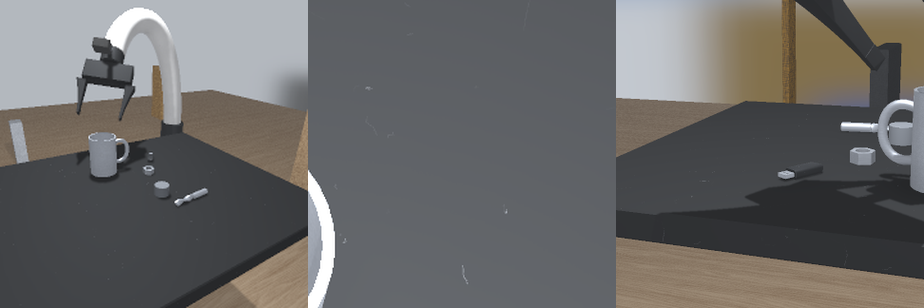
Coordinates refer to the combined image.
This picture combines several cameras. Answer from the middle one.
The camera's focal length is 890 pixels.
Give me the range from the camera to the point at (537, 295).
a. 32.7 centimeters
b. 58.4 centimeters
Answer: a.
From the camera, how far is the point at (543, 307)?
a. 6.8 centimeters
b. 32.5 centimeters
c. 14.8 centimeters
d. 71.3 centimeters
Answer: b.
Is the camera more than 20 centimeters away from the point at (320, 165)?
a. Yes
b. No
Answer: a.
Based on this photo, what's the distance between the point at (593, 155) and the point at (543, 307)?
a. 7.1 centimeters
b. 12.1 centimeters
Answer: a.
